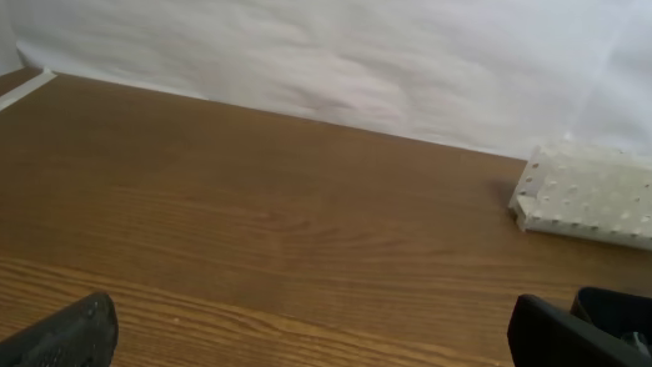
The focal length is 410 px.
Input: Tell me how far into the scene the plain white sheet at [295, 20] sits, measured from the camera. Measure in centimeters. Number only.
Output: 55.6
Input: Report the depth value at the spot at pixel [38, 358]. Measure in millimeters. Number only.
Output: 72
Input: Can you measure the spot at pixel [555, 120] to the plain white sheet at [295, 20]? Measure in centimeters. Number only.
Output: 39.9
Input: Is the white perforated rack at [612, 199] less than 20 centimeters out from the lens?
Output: No
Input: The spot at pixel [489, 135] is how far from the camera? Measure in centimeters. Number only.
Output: 61.3
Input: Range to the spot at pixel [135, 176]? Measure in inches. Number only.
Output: 17.0
